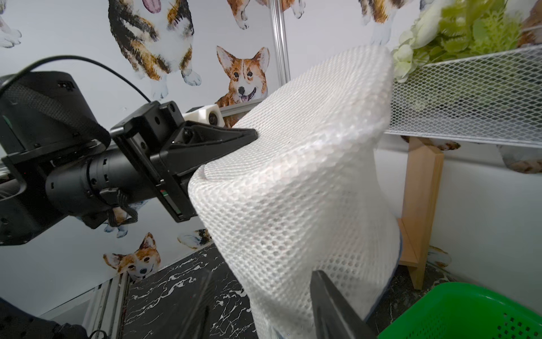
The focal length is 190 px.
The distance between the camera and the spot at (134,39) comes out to 51.3 cm.
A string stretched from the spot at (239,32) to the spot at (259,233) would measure 72.3 cm.
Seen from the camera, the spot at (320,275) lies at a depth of 7.9 cm.
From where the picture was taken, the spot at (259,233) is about 10.2 cm away.
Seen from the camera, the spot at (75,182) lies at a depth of 18.5 cm.
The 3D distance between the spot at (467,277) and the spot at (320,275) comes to 60.4 cm.
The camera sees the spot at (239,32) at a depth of 64.4 cm.
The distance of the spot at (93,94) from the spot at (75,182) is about 45.3 cm.
